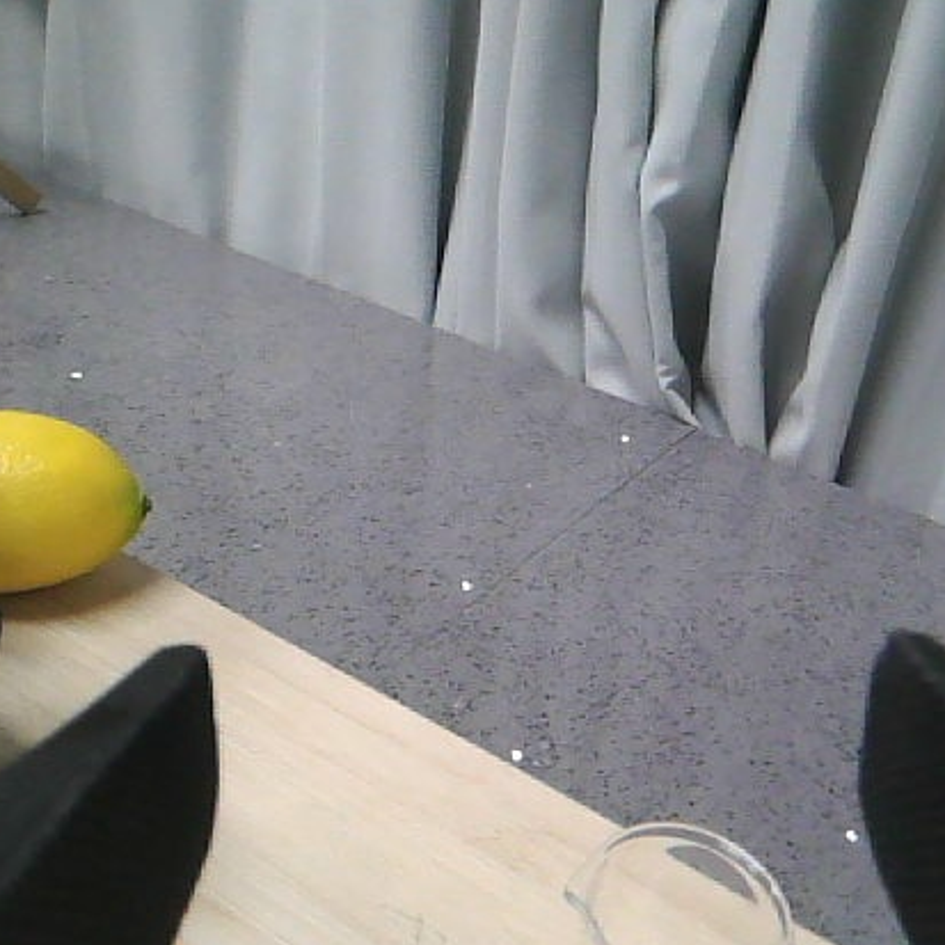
Up or down: where is the lemon in the image relative to the wooden board at (383, 854)?
Up.
Going by the image alone, is the wooden board at (383, 854) on the right or the left of the lemon?
Right.
